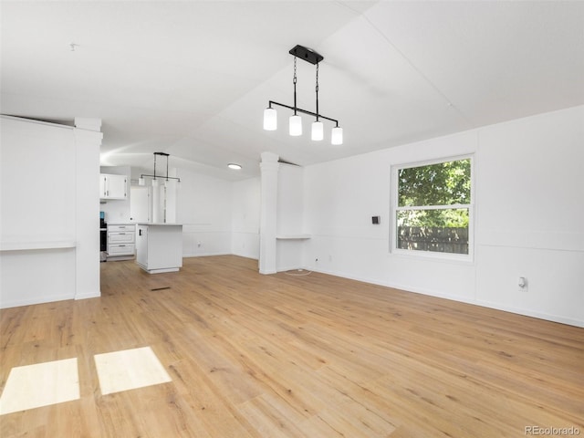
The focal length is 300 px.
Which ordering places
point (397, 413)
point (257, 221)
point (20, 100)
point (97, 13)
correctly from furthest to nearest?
point (257, 221) → point (20, 100) → point (97, 13) → point (397, 413)

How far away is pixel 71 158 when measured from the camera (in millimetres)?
4008

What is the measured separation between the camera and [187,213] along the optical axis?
347 inches

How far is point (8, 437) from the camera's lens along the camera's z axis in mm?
1469

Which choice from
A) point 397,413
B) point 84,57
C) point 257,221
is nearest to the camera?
point 397,413

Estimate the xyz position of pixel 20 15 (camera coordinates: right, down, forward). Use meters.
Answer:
(-1.93, -1.45, 2.11)

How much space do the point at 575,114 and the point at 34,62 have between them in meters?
5.35

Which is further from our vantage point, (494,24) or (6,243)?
(6,243)

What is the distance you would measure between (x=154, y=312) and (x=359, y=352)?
242 cm

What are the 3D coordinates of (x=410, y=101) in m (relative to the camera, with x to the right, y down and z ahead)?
(1.38, -1.37, 3.46)

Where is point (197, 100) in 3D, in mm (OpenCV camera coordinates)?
(-1260, -1577, 3957)

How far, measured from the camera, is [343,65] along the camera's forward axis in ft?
9.86

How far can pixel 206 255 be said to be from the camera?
9.08 m

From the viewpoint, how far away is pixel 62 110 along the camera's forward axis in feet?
12.3

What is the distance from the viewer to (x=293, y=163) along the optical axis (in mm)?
6613

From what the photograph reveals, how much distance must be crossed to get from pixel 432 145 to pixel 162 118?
160 inches

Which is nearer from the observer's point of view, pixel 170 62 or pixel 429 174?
pixel 170 62

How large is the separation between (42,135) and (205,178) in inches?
211

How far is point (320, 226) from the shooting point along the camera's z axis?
6.25m

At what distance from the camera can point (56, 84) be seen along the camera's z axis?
3113 millimetres

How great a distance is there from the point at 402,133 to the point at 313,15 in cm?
247

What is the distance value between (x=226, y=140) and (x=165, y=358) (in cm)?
427

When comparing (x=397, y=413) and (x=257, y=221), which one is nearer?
(x=397, y=413)
